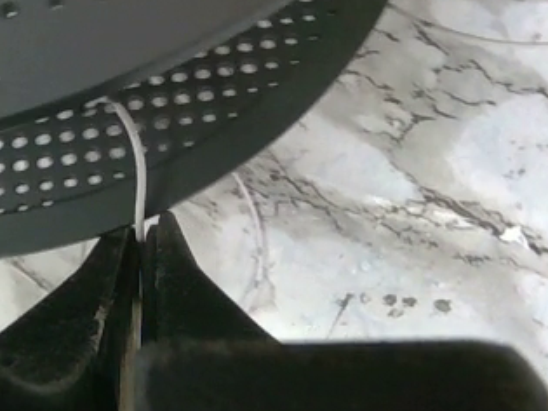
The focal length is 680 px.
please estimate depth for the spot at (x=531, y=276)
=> 26.0 cm
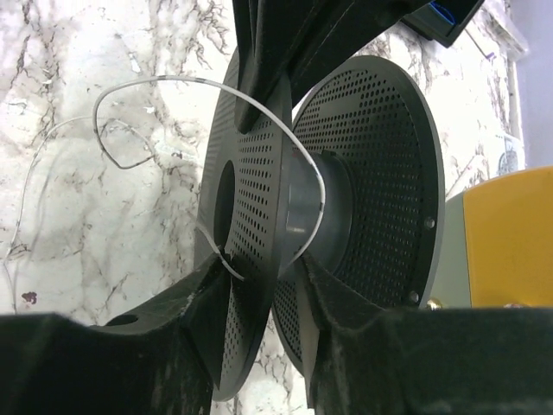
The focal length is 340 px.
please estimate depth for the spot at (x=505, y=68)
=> 58.9 cm
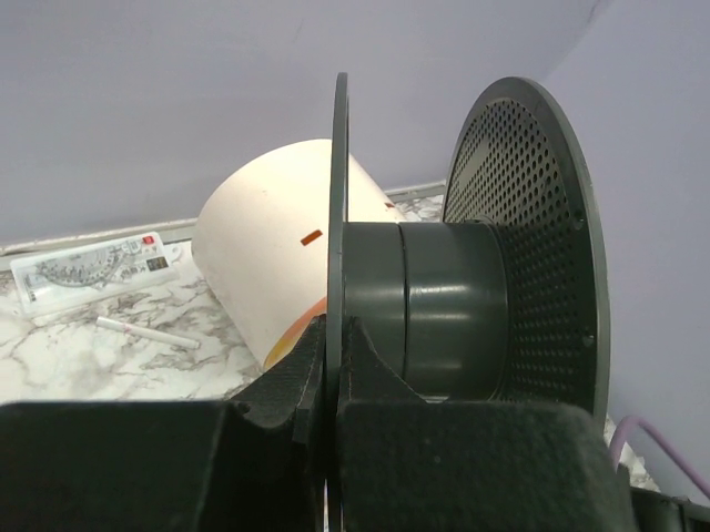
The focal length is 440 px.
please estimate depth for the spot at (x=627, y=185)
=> 73.2 cm
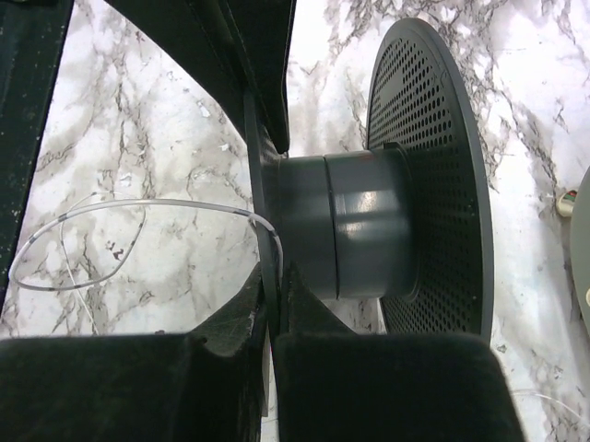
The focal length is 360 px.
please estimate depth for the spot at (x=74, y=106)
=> 34.6 cm
